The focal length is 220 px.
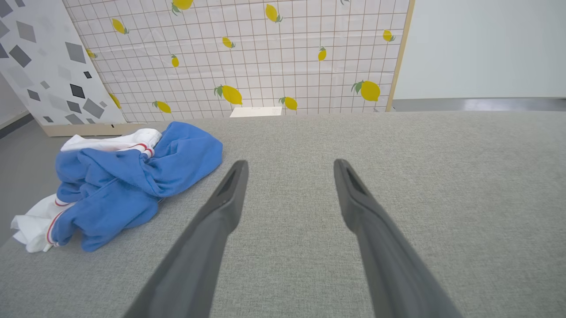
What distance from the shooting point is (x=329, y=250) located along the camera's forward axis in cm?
20.6

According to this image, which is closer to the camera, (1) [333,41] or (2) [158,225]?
(2) [158,225]

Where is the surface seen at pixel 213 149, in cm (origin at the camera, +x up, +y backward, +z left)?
(0.2, -31.0, 9.8)

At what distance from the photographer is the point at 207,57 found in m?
0.852

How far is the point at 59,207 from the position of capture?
0.916ft

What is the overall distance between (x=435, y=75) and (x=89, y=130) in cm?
182.3

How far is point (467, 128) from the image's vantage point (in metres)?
0.361

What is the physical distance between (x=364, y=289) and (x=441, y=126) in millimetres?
326

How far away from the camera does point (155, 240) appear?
0.753ft

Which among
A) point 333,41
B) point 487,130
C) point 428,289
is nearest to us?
point 428,289

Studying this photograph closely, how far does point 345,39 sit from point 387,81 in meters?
0.248

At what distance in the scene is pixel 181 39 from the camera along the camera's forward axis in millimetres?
816

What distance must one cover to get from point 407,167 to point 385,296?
0.887 ft

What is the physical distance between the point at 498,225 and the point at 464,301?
9.9 cm

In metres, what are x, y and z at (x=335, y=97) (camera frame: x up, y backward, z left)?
(0.228, -0.921, -0.235)

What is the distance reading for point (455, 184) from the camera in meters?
0.255

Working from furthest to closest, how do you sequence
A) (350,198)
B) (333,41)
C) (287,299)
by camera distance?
(333,41), (287,299), (350,198)

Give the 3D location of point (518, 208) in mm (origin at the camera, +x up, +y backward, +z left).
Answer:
(-65, -223, -264)

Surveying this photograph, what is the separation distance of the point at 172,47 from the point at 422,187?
3.122 ft

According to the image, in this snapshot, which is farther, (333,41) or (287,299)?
(333,41)

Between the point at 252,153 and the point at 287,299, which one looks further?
the point at 252,153

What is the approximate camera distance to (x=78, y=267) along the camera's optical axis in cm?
21.3

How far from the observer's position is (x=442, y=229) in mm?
213
